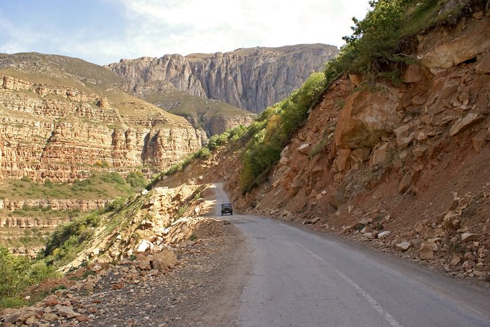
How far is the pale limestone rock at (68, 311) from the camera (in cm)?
532.0
